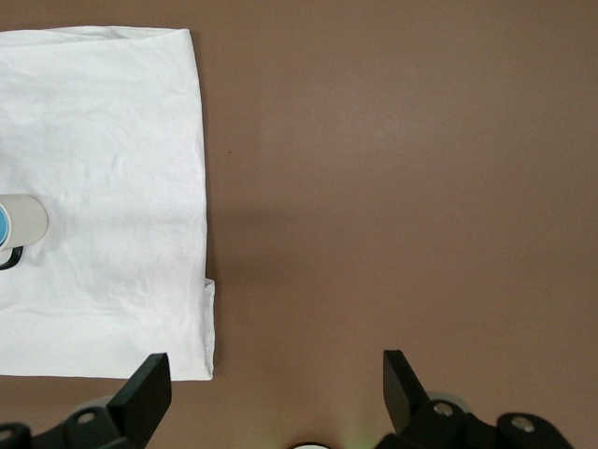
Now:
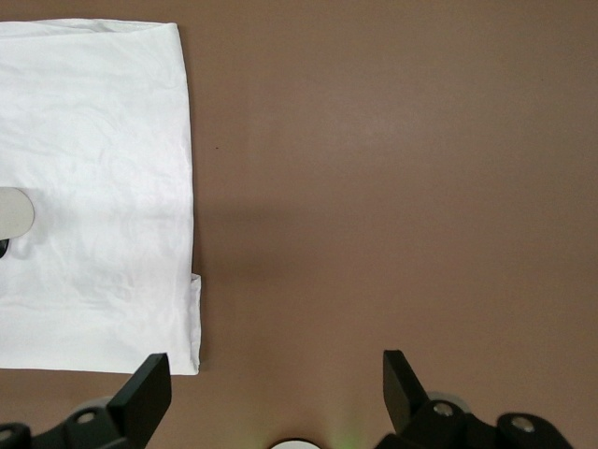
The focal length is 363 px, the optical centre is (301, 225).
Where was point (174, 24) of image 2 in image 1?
[186, 30]
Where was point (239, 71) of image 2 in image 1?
[252, 76]
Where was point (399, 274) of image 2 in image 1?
[413, 276]
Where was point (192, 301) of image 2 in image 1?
[206, 306]
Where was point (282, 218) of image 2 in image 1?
[296, 222]
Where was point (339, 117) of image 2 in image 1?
[352, 120]
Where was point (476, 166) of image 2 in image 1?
[489, 168]
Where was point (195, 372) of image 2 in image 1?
[210, 377]
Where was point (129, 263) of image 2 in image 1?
[143, 268]
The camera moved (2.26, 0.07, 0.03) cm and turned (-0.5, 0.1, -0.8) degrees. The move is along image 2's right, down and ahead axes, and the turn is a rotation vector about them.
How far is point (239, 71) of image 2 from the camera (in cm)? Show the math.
Same point in image 1: (252, 76)
Lens distortion: small
Without the rotation = (252, 76) rotated by (0.5, -0.1, 0.8) degrees = (253, 72)
Disparity in x = 253 − 239 = 14 px
Pixels from centre = 253 − 301 = -48 px
Depth = (focal length × move right − pixels from centre × move ahead) ÷ disparity = (363 × 2.26 − (-48) × 0.03) ÷ 14 = (820.38 − (-1.44)) ÷ 14 = 821.82 ÷ 14 = 58.7 cm
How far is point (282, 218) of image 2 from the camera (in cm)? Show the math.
Same point in image 1: (296, 222)
Lens distortion: small
Without the rotation = (296, 222) rotated by (0.5, -0.1, 0.8) degrees = (295, 219)
Disparity in x = 295 − 282 = 13 px
Pixels from centre = 295 − 301 = -6 px
Depth = (focal length × move right − pixels from centre × move ahead) ÷ disparity = (363 × 2.26 − (-6) × 0.03) ÷ 13 = (820.38 − (-0.18)) ÷ 13 = 820.56 ÷ 13 = 63.1 cm
